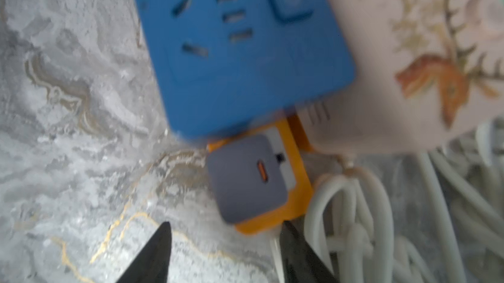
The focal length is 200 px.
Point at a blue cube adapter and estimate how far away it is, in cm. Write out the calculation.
Location: (249, 53)
Opposite edges: (149, 50), (327, 1)
Apparent size = sqrt((327 - 149)^2 + (50 - 1)^2) = 185 px
Physical size ≈ 6.0 cm
Distance = focal length * physical size / apparent size = 200 * 6.0 / 185 = 6.5 cm
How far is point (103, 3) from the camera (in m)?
0.156
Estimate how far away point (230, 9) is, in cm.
6.6
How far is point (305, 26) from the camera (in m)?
0.066
